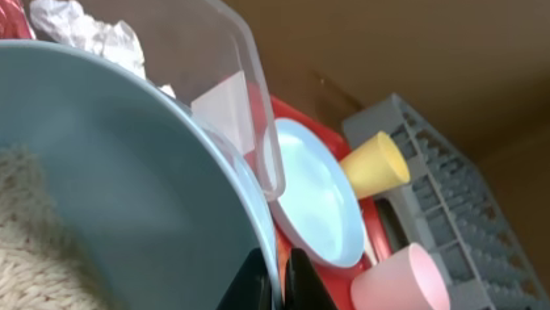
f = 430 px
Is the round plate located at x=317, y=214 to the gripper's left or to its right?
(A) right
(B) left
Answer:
(A) right
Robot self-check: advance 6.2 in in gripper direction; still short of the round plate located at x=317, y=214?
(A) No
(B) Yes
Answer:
(B) Yes
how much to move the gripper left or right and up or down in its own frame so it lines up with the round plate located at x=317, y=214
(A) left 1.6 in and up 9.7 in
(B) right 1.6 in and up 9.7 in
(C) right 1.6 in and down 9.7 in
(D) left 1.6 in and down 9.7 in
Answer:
(C) right 1.6 in and down 9.7 in
